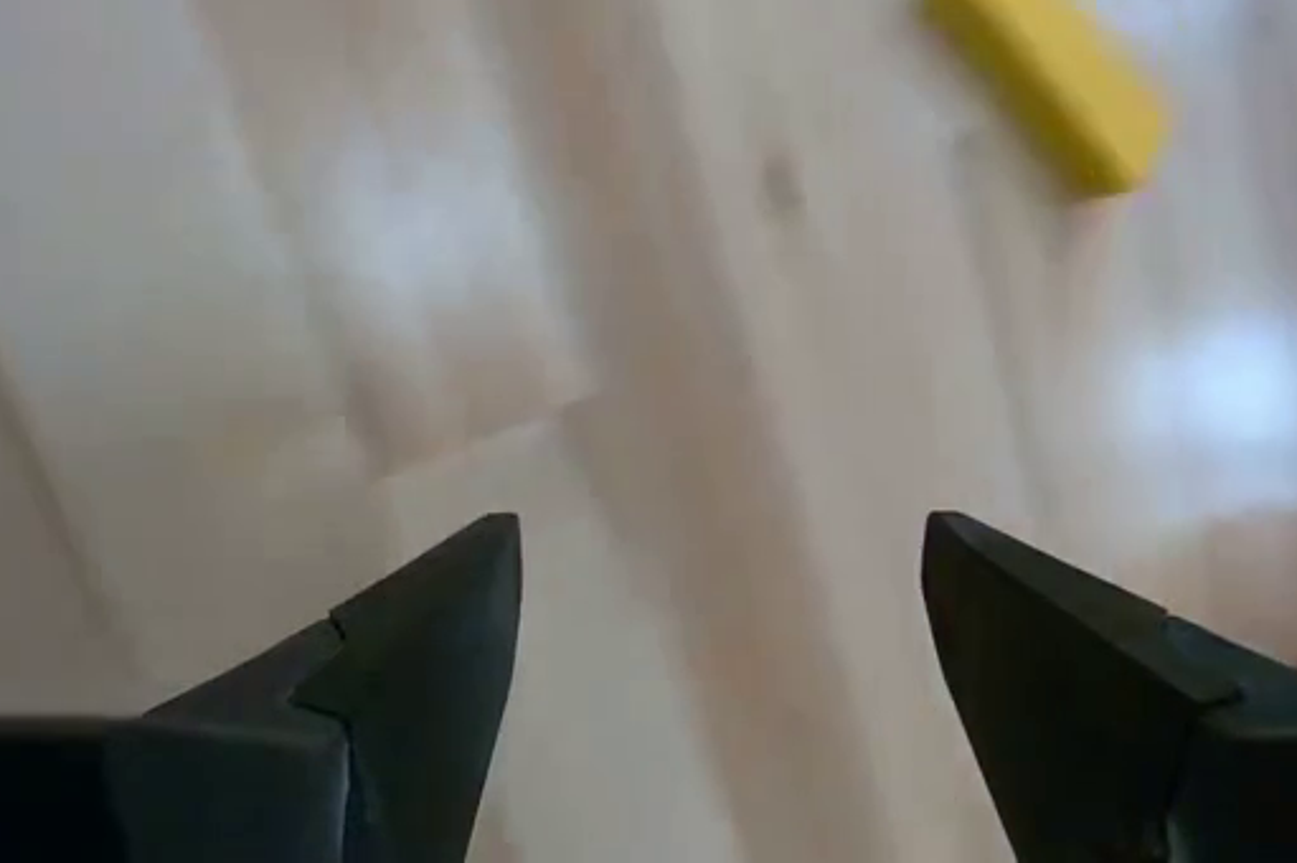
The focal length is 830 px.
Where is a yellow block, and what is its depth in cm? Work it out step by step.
Location: (1046, 64)
Edge pixels: (1008, 101), (1097, 26)
Span in pixels = sqrt((1097 - 1008)^2 + (101 - 26)^2) = 116 px
Real span ≈ 2.8 cm
Depth = focal length * real span / span in pixels = 830 * 2.8 / 116 = 20.0 cm
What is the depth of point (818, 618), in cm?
18.7
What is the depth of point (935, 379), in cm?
20.2
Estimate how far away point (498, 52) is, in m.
0.151
